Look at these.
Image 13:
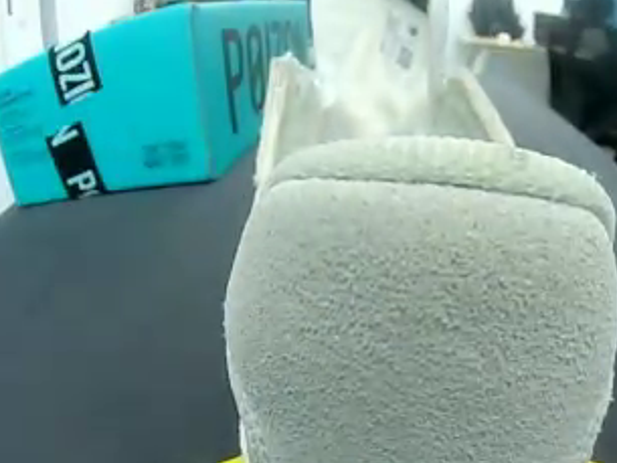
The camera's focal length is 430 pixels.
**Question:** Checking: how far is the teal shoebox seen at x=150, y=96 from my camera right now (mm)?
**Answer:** 343

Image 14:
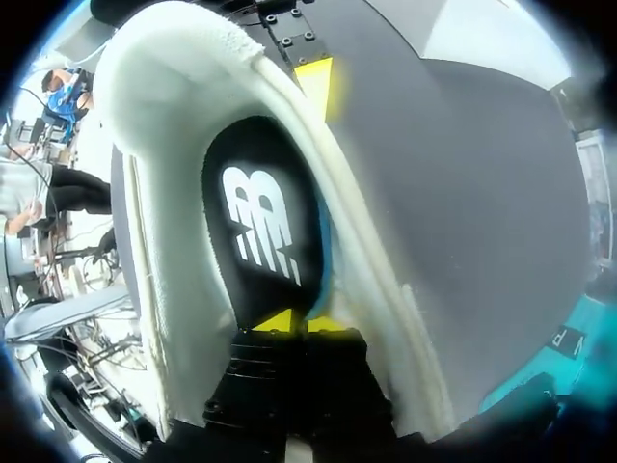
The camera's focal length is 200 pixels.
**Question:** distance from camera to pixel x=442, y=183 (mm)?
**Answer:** 108

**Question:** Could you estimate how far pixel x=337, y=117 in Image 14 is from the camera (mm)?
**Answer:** 118

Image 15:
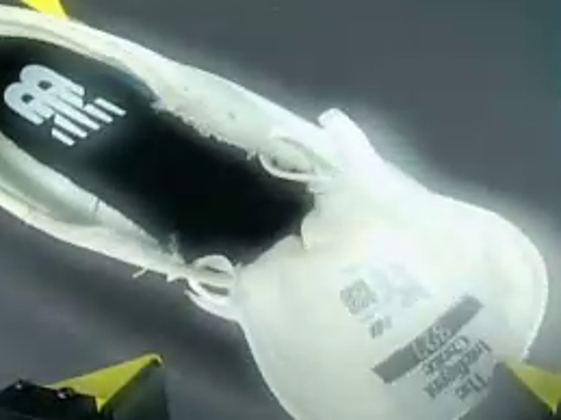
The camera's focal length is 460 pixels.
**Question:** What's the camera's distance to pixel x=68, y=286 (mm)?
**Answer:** 238

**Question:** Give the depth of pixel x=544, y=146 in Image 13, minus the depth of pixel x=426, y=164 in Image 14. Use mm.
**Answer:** 293

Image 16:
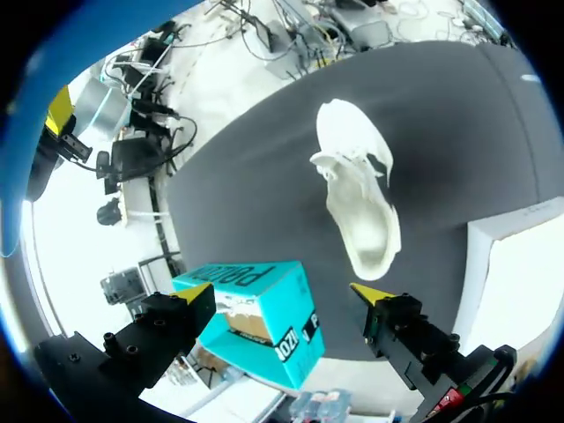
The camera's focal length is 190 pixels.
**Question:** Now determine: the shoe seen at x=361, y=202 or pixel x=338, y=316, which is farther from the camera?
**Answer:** pixel x=338, y=316

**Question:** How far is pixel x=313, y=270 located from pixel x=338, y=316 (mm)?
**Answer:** 132

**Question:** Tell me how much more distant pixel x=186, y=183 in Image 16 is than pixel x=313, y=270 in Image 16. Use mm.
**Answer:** 221

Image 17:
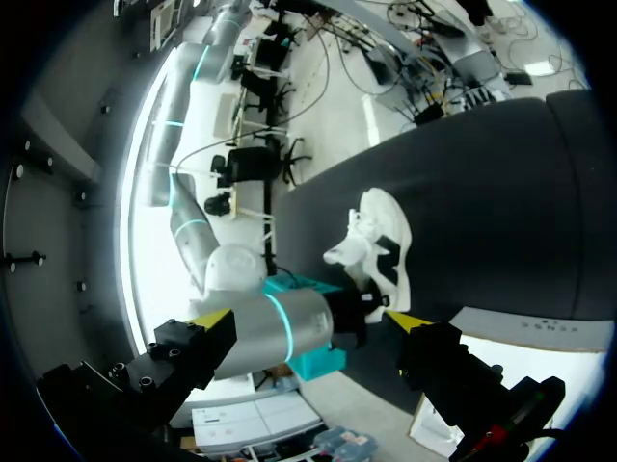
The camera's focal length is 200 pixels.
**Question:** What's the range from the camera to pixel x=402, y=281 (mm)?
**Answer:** 398

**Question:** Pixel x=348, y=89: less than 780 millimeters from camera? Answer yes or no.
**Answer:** No.

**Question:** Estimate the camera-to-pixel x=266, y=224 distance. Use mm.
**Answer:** 3451

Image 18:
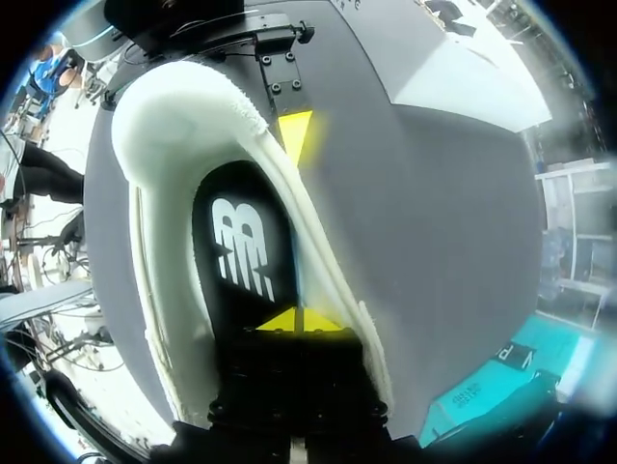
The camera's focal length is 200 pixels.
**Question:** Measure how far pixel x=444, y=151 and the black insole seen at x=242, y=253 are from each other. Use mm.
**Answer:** 202

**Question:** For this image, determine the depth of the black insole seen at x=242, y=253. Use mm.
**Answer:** 113

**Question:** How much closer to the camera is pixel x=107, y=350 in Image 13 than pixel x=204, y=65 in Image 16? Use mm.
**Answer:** 1386

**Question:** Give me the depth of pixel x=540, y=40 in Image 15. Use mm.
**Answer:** 258

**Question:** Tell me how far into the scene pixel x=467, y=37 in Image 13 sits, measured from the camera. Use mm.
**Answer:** 2649

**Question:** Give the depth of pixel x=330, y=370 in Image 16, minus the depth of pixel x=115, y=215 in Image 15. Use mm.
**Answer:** 1147

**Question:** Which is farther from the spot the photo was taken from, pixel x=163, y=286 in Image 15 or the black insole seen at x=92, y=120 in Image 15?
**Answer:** pixel x=163, y=286 in Image 15

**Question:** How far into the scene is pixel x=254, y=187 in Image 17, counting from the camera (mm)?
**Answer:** 3366

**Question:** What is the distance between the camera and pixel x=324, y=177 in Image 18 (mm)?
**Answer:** 149

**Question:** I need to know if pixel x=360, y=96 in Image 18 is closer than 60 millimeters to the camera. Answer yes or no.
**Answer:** No.

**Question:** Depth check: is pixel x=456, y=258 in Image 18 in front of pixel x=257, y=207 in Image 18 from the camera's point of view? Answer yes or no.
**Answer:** No.

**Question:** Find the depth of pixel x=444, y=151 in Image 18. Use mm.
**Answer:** 154

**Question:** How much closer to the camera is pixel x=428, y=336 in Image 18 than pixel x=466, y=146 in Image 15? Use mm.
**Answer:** 103

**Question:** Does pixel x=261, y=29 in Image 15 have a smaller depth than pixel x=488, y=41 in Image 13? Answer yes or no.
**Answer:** Yes.

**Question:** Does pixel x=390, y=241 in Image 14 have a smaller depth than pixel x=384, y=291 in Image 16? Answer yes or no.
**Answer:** Yes.

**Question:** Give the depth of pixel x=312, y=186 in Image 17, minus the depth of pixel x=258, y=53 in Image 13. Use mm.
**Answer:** 298

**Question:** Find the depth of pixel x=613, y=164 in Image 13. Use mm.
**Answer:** 358

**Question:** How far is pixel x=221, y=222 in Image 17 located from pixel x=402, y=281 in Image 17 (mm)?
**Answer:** 3143

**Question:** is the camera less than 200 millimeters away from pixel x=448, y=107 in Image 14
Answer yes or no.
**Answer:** Yes.

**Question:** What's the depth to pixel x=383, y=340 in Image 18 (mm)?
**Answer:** 154

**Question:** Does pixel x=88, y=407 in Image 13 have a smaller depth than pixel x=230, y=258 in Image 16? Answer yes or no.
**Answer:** Yes.

